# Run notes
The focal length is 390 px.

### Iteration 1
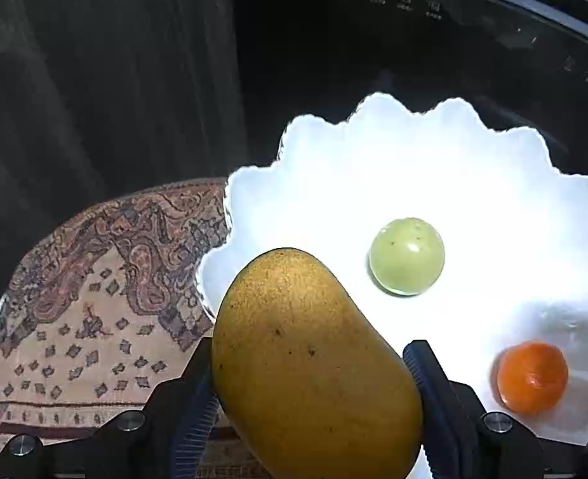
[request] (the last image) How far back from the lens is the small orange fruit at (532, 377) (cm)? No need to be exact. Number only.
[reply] 18
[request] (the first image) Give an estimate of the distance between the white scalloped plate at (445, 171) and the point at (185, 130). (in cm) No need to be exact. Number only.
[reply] 36

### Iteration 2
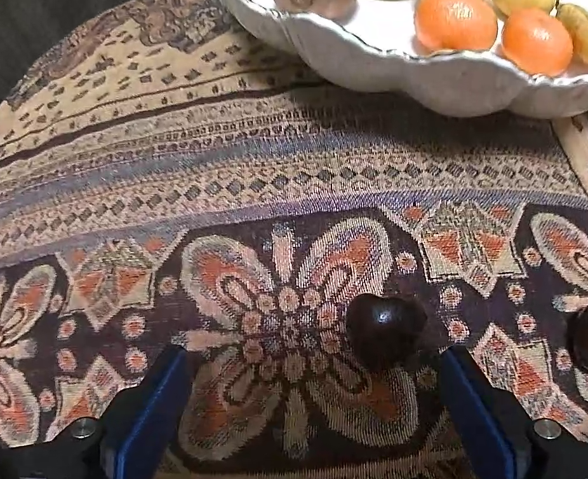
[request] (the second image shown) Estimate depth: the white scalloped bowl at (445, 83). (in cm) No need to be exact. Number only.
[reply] 13
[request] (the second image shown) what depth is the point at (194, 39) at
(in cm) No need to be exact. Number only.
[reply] 25
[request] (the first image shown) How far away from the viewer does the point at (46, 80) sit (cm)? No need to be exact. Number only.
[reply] 28
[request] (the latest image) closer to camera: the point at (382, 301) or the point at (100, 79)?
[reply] point at (382, 301)
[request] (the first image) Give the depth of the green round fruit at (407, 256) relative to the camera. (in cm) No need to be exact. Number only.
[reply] 23
